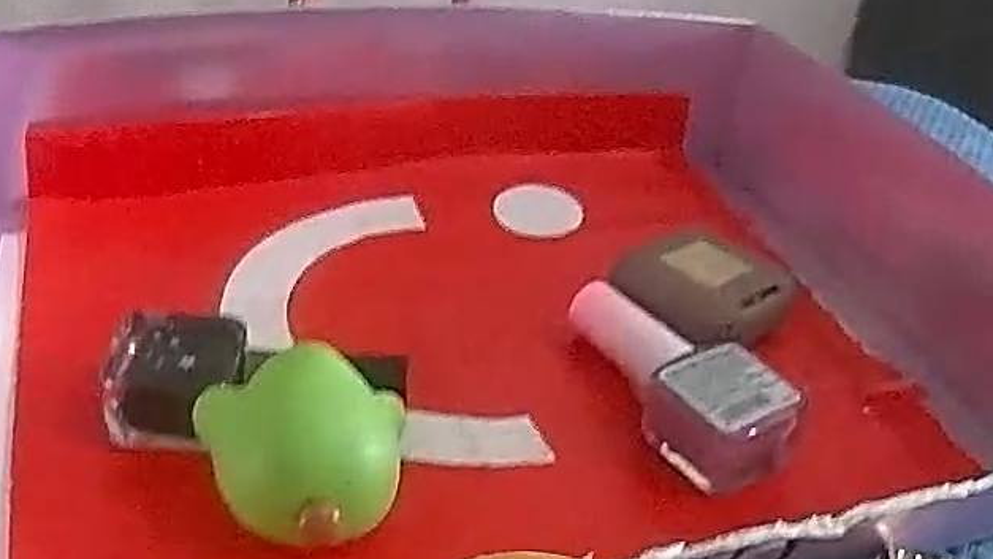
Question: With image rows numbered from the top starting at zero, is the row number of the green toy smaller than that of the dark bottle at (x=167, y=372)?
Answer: no

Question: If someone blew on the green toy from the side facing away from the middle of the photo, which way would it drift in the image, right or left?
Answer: right

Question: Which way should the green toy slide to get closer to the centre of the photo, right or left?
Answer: right

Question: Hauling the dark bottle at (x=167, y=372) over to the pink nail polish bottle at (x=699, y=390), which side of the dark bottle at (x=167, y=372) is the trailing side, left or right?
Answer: left

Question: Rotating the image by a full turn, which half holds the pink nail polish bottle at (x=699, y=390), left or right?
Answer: right

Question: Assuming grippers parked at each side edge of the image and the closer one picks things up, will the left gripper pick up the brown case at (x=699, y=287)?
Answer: no

